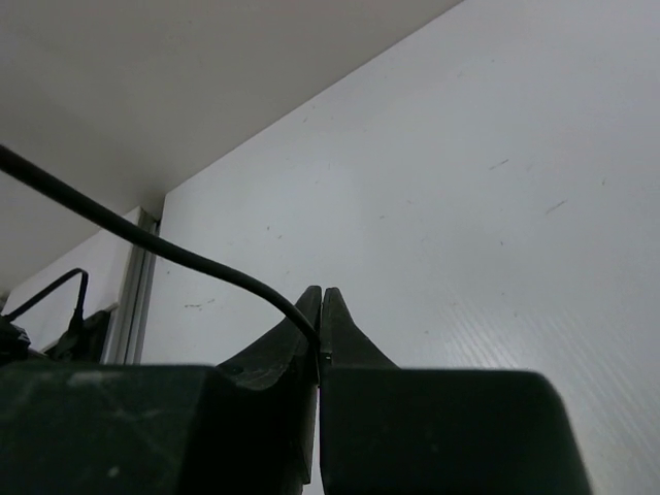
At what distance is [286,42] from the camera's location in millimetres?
516

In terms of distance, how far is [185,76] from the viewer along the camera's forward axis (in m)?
0.513

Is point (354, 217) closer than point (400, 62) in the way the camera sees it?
Yes

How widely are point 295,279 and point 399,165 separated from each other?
14.4cm

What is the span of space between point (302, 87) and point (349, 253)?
31.5cm

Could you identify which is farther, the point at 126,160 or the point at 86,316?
the point at 126,160

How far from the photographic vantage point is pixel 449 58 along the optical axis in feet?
1.494

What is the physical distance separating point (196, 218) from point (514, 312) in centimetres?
40.1

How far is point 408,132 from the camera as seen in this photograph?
1.333ft

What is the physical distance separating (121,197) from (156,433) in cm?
64.9

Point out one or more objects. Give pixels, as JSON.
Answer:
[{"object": "cable", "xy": [155, 242]}]

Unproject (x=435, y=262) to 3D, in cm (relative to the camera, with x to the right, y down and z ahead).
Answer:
(7.0, 1.3, 29.4)

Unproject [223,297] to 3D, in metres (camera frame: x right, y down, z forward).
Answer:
(-0.111, 0.051, 0.388)

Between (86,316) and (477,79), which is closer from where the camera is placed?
(477,79)

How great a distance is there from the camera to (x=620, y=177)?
0.263m

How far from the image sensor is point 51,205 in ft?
1.893

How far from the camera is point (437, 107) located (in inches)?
16.09

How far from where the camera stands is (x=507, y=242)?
27.4cm
